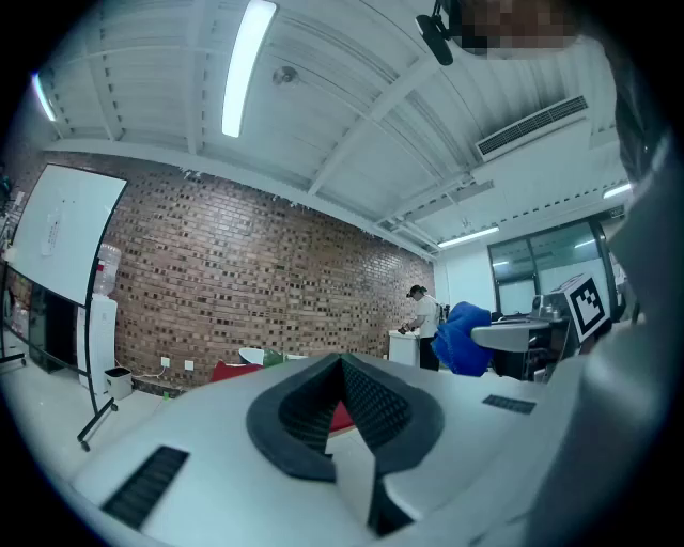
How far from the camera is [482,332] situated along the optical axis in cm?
18.3

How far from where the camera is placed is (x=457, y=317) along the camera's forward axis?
0.795ft

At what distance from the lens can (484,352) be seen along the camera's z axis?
7.29 inches

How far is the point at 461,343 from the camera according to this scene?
0.204 meters

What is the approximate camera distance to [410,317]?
3.793m

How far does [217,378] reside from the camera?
57.4cm

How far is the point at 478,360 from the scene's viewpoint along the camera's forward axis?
0.607 feet

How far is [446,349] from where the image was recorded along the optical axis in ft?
0.729

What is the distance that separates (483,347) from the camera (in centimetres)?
18.7
